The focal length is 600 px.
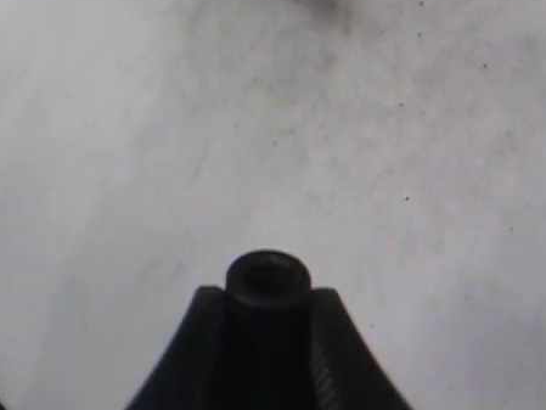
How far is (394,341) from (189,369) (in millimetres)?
215

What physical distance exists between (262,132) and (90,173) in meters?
0.107

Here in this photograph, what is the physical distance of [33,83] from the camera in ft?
1.174

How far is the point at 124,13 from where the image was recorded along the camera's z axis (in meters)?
0.336

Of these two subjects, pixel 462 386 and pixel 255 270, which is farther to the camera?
pixel 462 386

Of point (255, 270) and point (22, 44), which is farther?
point (22, 44)

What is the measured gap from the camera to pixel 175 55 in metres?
0.326

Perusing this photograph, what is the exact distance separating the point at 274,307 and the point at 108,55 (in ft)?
0.904

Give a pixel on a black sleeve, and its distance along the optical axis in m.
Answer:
[266, 341], 0.104 m

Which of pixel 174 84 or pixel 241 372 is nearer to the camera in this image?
pixel 241 372

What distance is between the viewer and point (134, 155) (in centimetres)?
34.2

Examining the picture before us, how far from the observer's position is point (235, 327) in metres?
0.105

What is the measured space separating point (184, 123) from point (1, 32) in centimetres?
13.2

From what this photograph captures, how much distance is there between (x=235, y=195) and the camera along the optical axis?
1.064 feet

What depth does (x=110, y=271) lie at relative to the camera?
34.8 cm

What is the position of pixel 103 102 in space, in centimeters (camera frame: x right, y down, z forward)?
(-9.5, -5.8, 34.5)

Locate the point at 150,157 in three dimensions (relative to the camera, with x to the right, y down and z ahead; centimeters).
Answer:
(-6.8, -2.6, 34.0)

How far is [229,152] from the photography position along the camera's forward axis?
1.062ft
